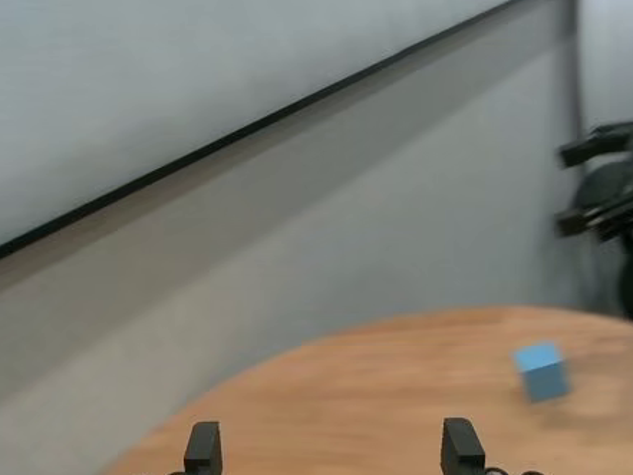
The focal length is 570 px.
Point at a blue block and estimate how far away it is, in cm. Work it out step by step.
Position in the image: (541, 372)
Edge pixels: (534, 345), (551, 399)
Apparent size = sqrt((551 - 534)^2 + (399 - 345)^2) = 57 px
Physical size ≈ 4.2 cm
Depth = focal length * physical size / apparent size = 570 * 4.2 / 57 = 42.0 cm
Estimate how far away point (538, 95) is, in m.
1.21
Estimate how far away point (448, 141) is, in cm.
98.4
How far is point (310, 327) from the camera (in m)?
0.78
